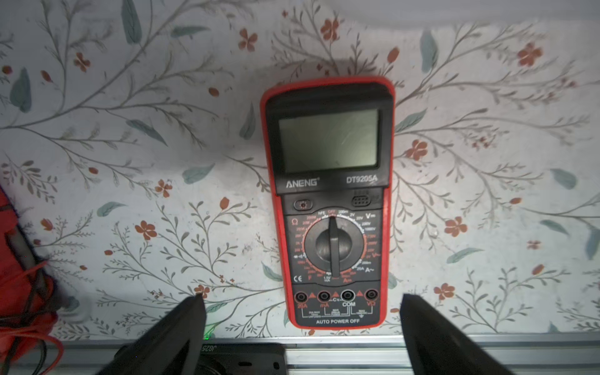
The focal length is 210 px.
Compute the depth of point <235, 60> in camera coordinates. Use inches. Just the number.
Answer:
6.0
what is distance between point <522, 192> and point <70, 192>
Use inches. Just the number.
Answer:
15.2
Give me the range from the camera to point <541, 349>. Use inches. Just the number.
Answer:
8.2
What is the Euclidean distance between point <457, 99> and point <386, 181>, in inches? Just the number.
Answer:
3.0
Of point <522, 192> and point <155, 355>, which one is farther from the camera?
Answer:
point <522, 192>
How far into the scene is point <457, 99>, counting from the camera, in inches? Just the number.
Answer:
5.9
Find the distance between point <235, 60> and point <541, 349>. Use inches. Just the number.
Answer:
14.8
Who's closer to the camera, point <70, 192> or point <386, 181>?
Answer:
point <386, 181>
